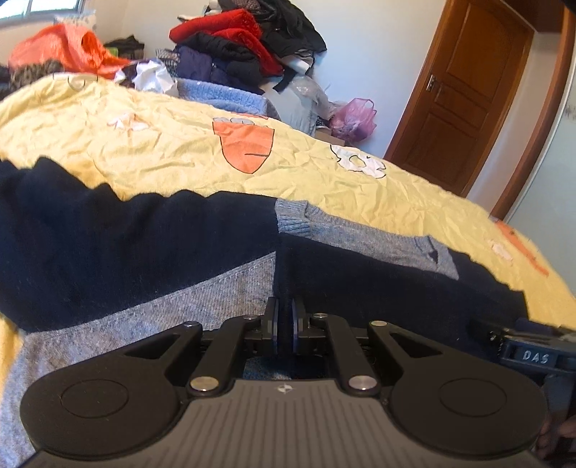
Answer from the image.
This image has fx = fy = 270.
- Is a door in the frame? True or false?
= true
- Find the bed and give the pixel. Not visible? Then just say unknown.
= x=180, y=151
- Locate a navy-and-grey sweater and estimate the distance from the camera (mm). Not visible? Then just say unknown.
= x=108, y=252, 142 millimeters
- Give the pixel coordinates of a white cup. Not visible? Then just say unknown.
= unknown
